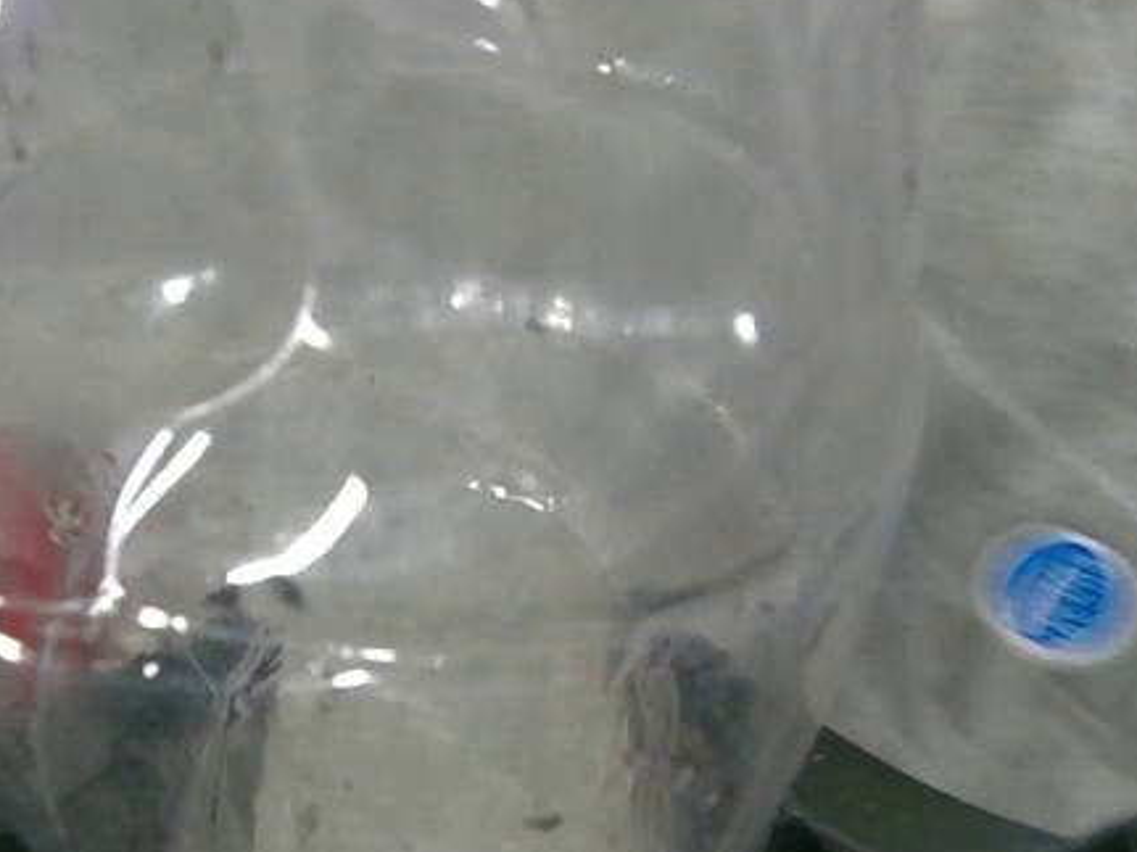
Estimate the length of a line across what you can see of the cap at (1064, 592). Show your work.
True span ≈ 2.9 cm
Endpoints: (1040, 656), (1086, 535)
Apparent span = √((1086 - 1040)² + (656 - 535)²) = 129 px
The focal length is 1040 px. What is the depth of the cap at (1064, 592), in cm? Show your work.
Distance from the camera = focal length · true span / apparent span = 1040 · 2.9 / 129 = 23.4 cm
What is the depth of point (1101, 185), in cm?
25.1
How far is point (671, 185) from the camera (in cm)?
30.4
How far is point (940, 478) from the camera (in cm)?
25.6
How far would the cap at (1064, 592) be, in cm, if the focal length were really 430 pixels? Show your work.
Distance from the camera = focal length · true span / apparent span = 430 · 2.9 / 129 = 9.7 cm
